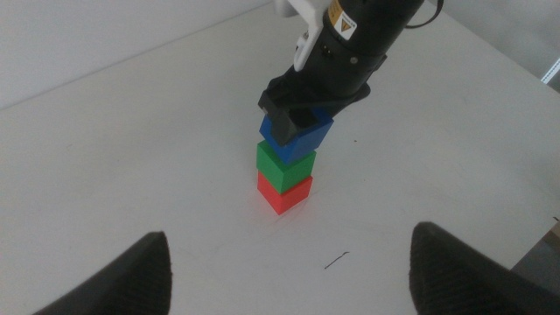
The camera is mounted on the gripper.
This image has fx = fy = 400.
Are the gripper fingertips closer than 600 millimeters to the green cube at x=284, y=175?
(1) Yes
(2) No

(1)

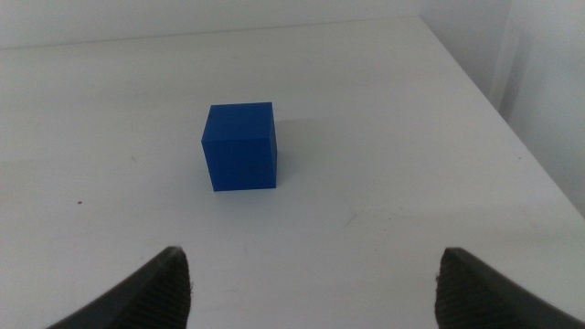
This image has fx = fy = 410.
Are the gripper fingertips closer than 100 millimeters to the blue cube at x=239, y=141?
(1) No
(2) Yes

(1)

